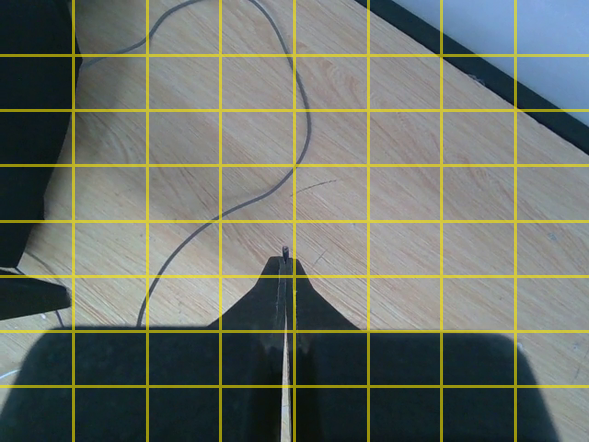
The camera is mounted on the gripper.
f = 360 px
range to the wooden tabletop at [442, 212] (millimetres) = 307
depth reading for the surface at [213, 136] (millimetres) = 316
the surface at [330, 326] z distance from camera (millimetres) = 80
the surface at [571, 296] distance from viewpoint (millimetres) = 297
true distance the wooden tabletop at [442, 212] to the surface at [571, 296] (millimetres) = 126
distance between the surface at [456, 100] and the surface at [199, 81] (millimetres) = 229
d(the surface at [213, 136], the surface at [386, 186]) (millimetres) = 156
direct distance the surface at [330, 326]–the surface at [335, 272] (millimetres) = 223
